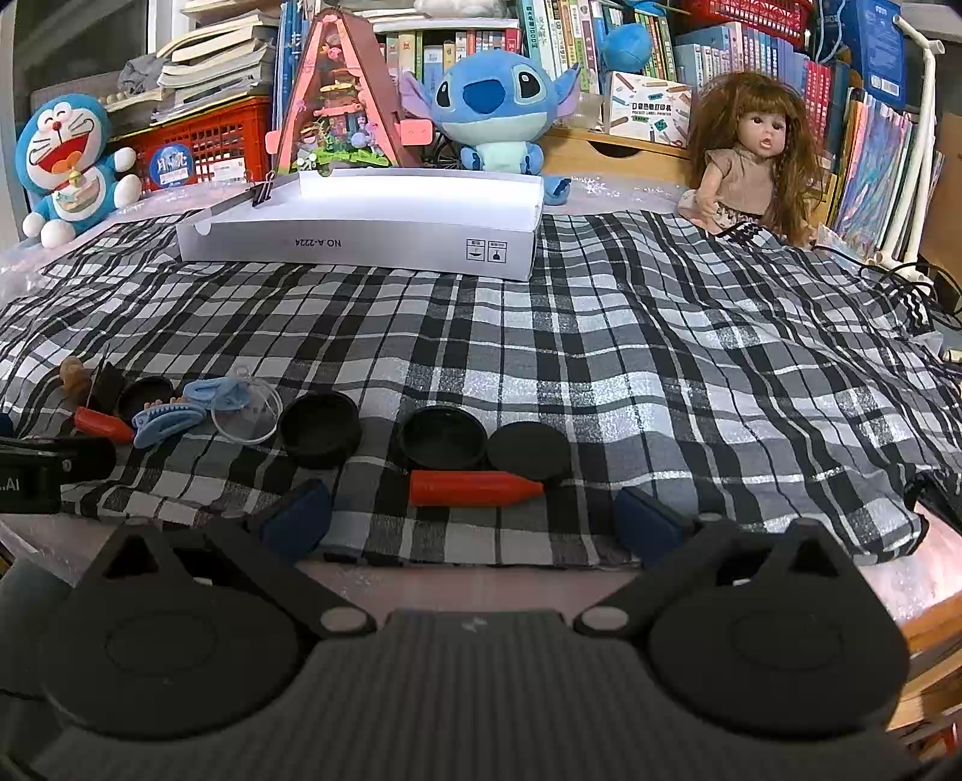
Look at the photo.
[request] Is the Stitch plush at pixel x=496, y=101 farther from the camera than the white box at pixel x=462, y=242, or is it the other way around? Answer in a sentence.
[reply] Checking the Stitch plush at pixel x=496, y=101 against the white box at pixel x=462, y=242, the farther from the camera turns out to be the Stitch plush.
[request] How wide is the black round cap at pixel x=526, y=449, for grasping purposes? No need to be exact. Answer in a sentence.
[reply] From the image, the width of the black round cap at pixel x=526, y=449 is estimated at 0.03 metres.
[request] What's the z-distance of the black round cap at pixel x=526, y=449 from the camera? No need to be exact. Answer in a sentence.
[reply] From where the picture was taken, the black round cap at pixel x=526, y=449 is about 0.17 metres away.
